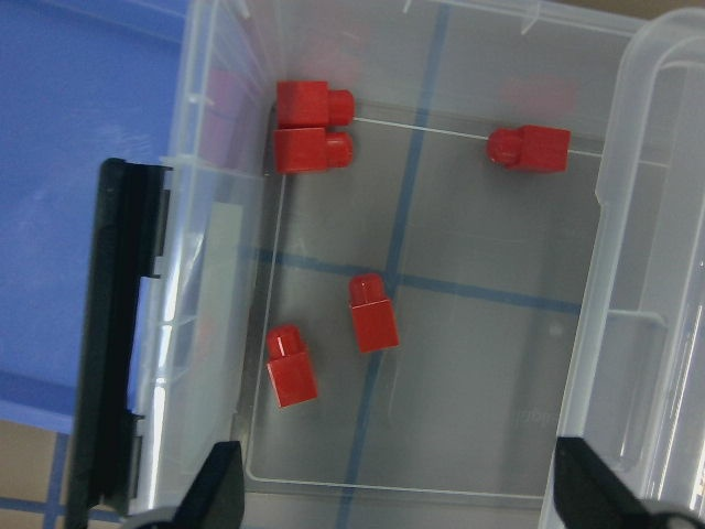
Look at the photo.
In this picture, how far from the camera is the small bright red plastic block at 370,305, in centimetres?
38.1 centimetres.
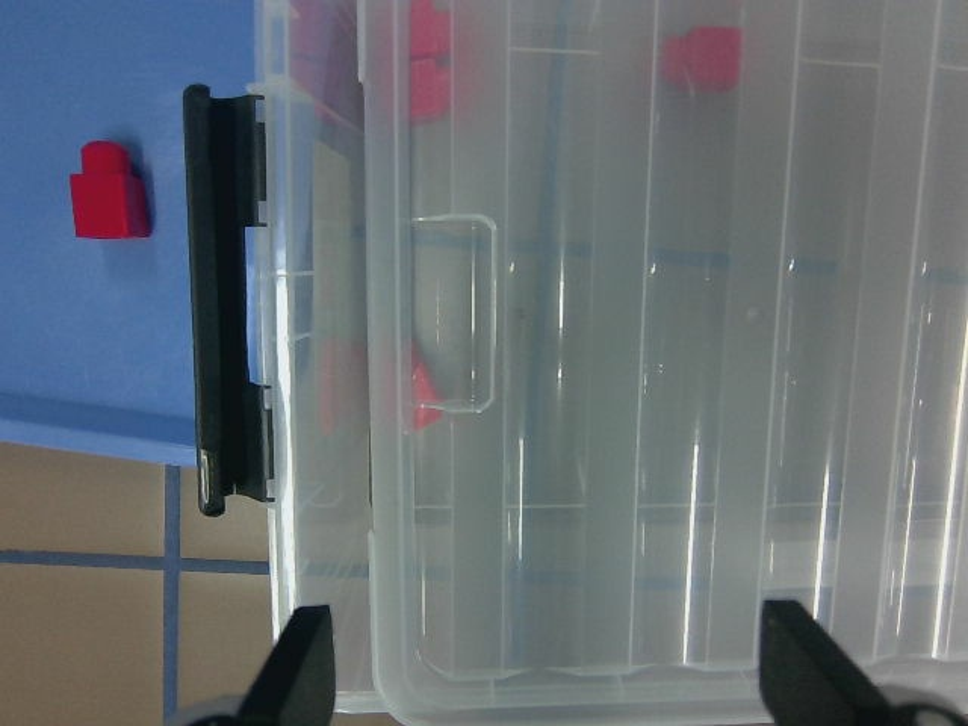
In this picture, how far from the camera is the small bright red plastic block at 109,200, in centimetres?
41.4 centimetres.
